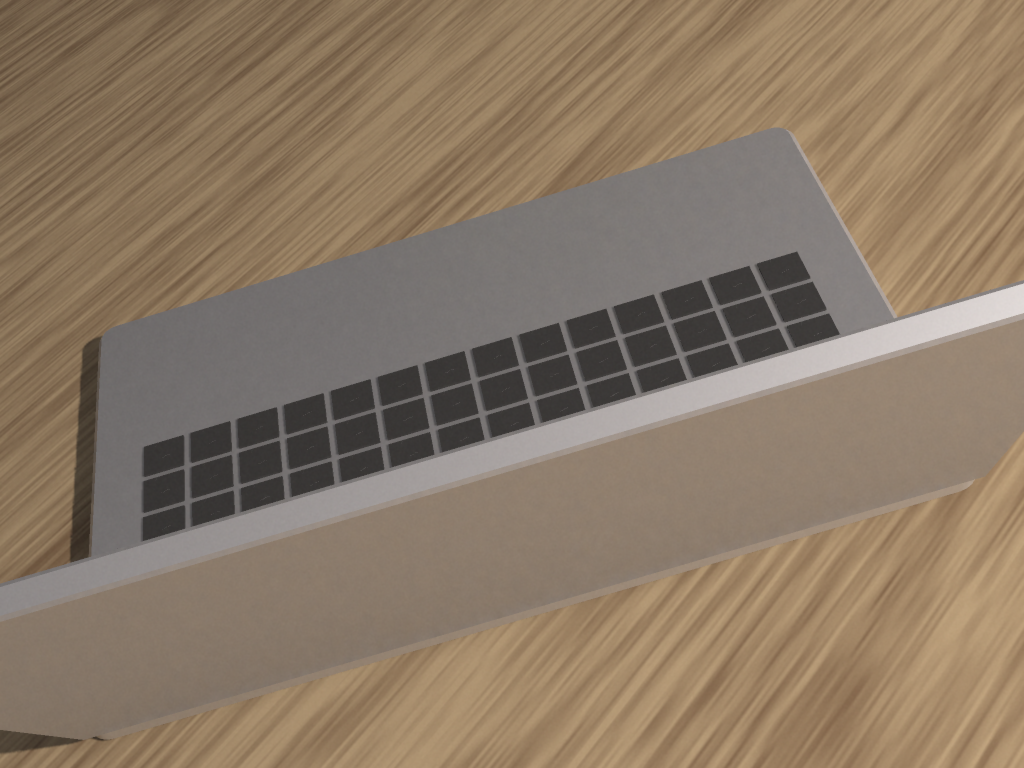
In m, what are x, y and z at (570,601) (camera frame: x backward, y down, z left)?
(-0.498, 0.071, -0.019)

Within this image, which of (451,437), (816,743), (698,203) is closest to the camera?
(816,743)

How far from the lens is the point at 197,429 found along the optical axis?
1.937ft

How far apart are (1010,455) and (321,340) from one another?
268 mm

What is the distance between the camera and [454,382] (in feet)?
1.881

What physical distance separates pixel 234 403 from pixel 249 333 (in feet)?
0.134

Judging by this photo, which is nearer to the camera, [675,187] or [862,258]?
[862,258]

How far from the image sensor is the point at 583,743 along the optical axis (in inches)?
18.25

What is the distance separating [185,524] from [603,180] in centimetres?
22.7

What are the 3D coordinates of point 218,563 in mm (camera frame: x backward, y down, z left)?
(-323, 38, 62)

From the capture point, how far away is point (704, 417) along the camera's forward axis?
31.7 centimetres

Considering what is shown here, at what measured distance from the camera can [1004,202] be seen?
23.28 inches

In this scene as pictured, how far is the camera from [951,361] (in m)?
0.329

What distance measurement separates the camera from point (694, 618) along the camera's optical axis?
1.597ft

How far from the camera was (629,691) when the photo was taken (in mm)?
473

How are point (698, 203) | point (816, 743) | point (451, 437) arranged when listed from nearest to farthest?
point (816, 743) < point (451, 437) < point (698, 203)

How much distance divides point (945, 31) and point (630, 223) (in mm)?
184

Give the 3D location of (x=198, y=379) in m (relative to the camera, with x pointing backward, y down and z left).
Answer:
(-0.612, -0.002, 0.126)

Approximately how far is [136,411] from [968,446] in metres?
0.331

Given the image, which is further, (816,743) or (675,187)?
(675,187)

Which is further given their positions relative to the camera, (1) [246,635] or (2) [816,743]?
(2) [816,743]

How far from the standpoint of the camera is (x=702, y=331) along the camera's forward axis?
0.561 m

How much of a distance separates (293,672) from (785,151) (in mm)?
298
